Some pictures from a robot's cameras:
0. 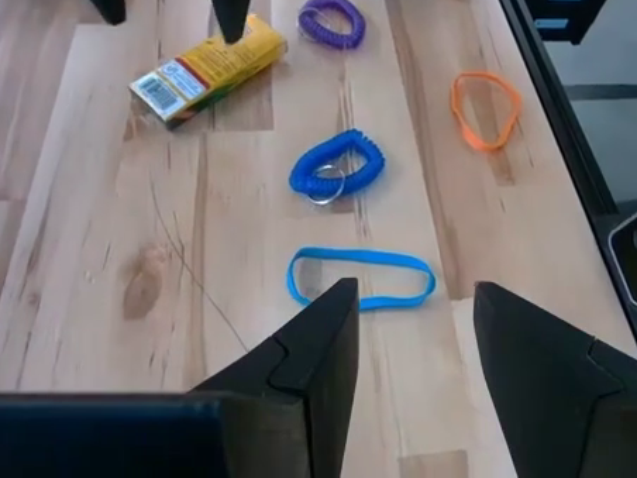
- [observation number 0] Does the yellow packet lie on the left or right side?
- left
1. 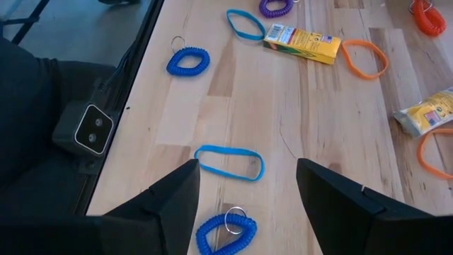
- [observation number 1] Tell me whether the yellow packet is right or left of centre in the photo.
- right
